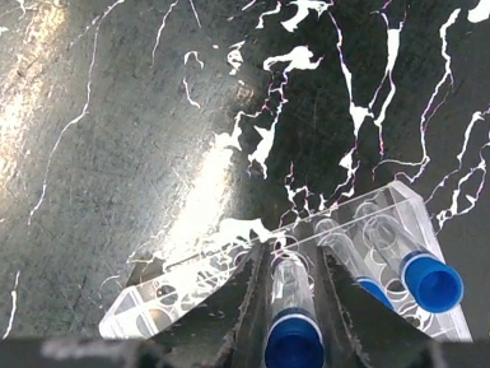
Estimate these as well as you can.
Determine how far the end effector tips are from the blue-capped tube seen at x=295, y=348. Report lengths in cm.
4.7

